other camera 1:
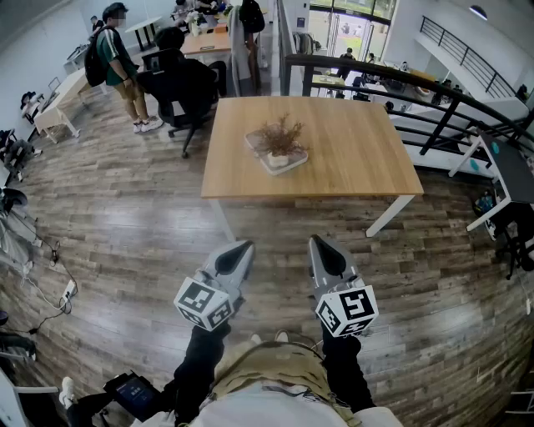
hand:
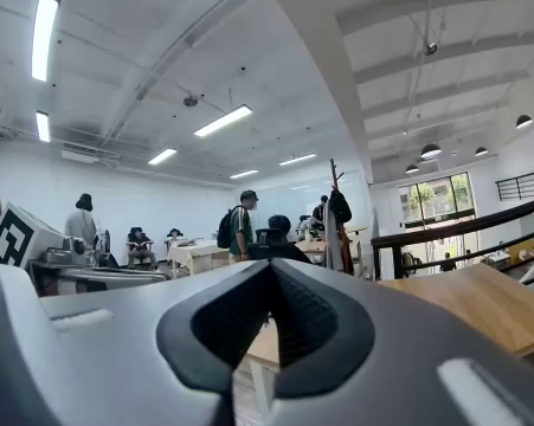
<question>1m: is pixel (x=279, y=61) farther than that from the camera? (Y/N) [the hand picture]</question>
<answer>Y</answer>
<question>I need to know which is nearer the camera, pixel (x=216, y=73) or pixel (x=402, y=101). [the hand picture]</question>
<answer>pixel (x=216, y=73)</answer>
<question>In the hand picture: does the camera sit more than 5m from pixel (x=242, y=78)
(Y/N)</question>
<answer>N</answer>
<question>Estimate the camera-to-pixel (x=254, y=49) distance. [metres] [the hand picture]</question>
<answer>1.85</answer>
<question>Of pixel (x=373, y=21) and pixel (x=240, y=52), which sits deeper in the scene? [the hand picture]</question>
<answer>pixel (x=240, y=52)</answer>
